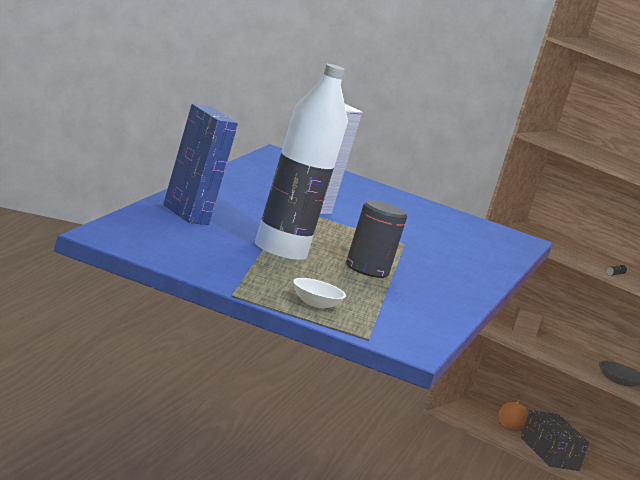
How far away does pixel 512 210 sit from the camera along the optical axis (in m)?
4.969

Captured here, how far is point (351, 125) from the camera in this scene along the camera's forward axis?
3.649 m

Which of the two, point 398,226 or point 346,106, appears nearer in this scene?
point 398,226

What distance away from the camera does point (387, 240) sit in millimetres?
3342

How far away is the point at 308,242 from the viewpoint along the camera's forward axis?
3.333 metres

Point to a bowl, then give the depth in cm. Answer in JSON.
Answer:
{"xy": [318, 293], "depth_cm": 313.8}

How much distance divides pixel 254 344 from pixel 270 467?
0.808 metres

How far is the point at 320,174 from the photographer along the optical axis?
10.795 ft

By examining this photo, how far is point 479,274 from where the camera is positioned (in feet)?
11.799

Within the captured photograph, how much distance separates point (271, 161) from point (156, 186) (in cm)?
177.7

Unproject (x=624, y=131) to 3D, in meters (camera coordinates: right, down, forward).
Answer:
(0.723, -0.258, 4.931)

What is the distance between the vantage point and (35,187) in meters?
5.637

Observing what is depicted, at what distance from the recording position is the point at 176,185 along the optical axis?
3.395 metres

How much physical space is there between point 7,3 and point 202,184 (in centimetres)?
227.4

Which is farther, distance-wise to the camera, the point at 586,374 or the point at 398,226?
the point at 586,374

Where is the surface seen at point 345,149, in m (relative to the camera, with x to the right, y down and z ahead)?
(0.045, -0.160, 3.663)

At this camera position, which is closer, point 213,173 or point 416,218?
point 213,173

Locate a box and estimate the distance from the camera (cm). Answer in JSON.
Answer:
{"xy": [200, 164], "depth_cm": 334.5}

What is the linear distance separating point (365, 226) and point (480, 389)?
1.895 meters
